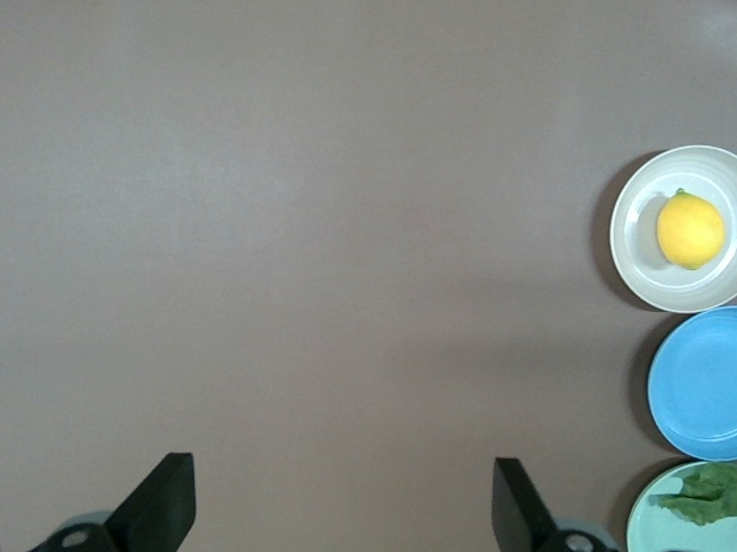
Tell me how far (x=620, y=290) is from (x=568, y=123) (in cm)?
21.3

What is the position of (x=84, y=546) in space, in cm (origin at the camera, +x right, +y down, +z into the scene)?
(-5.7, 5.4, 10.1)

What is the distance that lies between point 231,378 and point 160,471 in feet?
1.65

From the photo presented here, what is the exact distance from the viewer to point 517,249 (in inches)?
24.18

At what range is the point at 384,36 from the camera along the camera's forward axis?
0.59m

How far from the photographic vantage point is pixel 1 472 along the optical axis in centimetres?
62.3

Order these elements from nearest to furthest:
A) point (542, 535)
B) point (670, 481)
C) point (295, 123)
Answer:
1. point (542, 535)
2. point (295, 123)
3. point (670, 481)

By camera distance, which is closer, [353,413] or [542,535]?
[542,535]

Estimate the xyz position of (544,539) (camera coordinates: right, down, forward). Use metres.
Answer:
(0.040, 0.059, 0.111)

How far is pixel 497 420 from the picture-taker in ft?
2.07

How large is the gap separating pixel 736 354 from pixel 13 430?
90.4 centimetres

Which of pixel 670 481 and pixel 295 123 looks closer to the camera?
pixel 295 123

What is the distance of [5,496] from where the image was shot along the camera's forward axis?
0.63 meters

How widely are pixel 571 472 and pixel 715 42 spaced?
0.55m

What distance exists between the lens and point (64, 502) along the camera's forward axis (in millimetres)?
628

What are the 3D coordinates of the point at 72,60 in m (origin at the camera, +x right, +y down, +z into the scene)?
(-0.335, -0.243, 0.583)

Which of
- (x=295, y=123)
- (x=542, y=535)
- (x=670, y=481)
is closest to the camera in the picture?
(x=542, y=535)

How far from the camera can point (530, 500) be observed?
0.12 m

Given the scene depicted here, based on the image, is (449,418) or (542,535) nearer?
(542,535)

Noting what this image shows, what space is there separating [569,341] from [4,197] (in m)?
0.70

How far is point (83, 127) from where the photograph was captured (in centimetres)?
59.0

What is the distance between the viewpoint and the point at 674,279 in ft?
2.00

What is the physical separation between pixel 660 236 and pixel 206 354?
0.55 metres
